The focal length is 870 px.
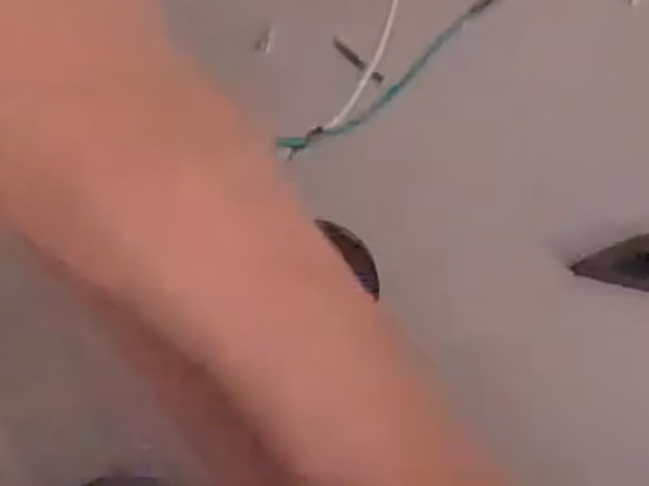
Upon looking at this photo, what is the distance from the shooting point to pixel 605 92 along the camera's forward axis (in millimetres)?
462

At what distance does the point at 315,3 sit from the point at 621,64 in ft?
0.548

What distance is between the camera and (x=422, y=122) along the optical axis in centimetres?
48.5

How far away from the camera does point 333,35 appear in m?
0.468

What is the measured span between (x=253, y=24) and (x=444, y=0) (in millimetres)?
103

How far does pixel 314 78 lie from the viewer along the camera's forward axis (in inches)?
18.52

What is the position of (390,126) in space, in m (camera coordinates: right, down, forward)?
(0.037, -0.066, 0.489)

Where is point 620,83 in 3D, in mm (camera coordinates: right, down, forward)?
(160, -86, 460)

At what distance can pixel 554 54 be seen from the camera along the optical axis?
465 millimetres

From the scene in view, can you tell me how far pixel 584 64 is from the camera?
0.463m

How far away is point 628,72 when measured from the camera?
459 millimetres

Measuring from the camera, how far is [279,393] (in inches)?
5.95

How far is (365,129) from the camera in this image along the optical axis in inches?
19.31

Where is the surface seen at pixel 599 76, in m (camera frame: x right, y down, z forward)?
(0.149, -0.090, 0.462)

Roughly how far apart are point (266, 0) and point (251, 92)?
4.8 cm
